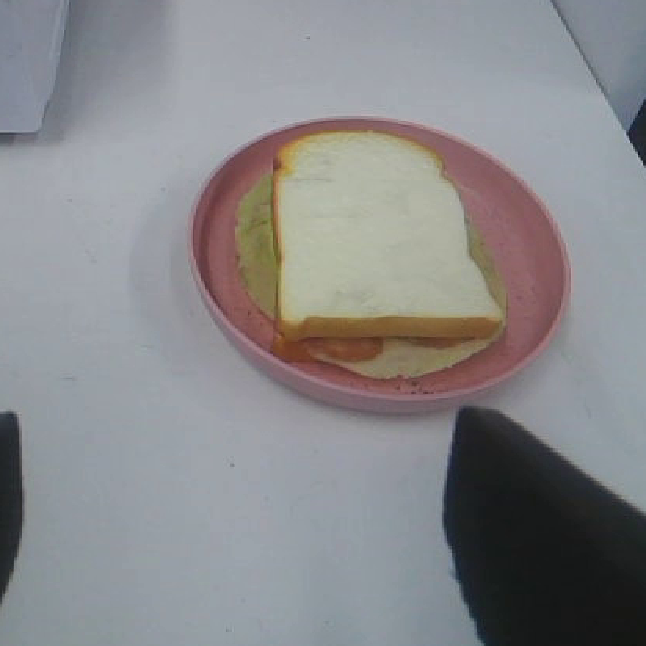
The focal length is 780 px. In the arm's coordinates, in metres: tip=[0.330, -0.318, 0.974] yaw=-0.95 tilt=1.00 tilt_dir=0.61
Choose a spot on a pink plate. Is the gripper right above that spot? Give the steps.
Pink plate: at (526, 237)
Going straight down, the gripper lands: below the picture
Error right in the picture ≈ 0.182 m
Error up in the picture ≈ 0.236 m
Picture right, in the arm's axes = (cos(yaw), sin(yaw)) = (cos(-0.95), sin(-0.95)) = (0.582, -0.813)
Picture up, in the arm's axes = (-sin(yaw), cos(yaw)) = (0.813, 0.582)
Move = error right × picture right + error up × picture up = 0.182 × (0.582, -0.813) + 0.236 × (0.813, 0.582) = (0.298, -0.011) m
New position = tip + move = (0.330, -0.318) + (0.298, -0.011) = (0.628, -0.329) m
Length of the move = √(0.298² + (-0.011)²) = 0.298 m
Lined up (within 0.02 m)? 0.298 ≥ 0.02, so no
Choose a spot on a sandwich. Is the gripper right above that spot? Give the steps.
Sandwich: at (370, 237)
Going straight down, the gripper lands: below the picture
Error right in the picture ≈ 0.083 m
Error up in the picture ≈ 0.207 m
Picture right, in the arm's axes = (cos(yaw), sin(yaw)) = (cos(-0.95), sin(-0.95)) = (0.582, -0.813)
Picture up, in the arm's axes = (-sin(yaw), cos(yaw)) = (0.813, 0.582)
Move = error right × picture right + error up × picture up = 0.083 × (0.582, -0.813) + 0.207 × (0.813, 0.582) = (0.217, 0.053) m
New position = tip + move = (0.330, -0.318) + (0.217, 0.053) = (0.547, -0.265) m
Length of the move = √(0.217² + 0.053²) = 0.223 m
Lined up (within 0.02 m)? 0.223 ≥ 0.02, so no
